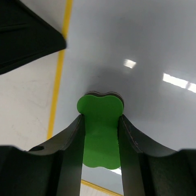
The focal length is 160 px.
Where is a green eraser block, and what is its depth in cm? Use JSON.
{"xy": [100, 126], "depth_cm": 15.0}
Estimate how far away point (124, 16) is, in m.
0.135
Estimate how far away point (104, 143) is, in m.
0.151
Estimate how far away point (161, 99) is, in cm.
14.7
